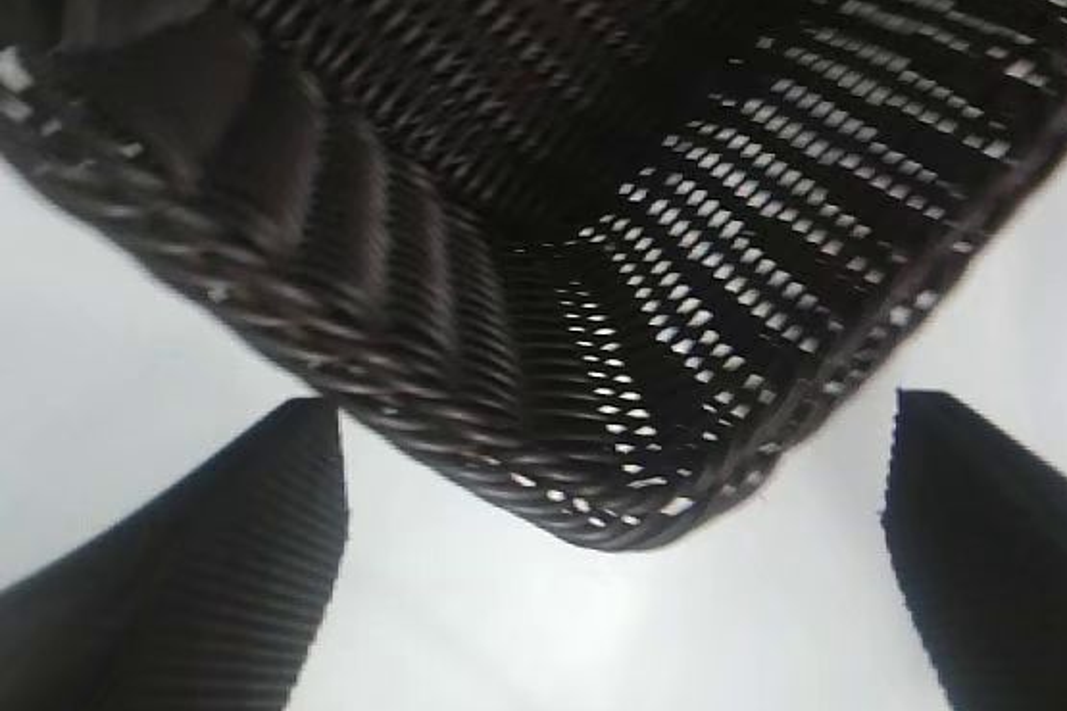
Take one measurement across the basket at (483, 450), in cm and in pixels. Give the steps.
True span ≈ 21.1 cm
Edge pixels: (18, 172), (1050, 172)
Span in the image = 1050 - 18 = 1032 px
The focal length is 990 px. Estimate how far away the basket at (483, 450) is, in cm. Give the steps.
Depth = focal length × true span / span in the image = 990 × 21.1 / 1032 = 20.2 cm
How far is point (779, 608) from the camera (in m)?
0.379
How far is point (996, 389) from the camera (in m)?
0.390
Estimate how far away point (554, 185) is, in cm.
29.4
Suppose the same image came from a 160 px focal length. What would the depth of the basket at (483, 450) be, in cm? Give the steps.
Depth = focal length × true span / span in the image = 160 × 21.1 / 1032 = 3.3 cm
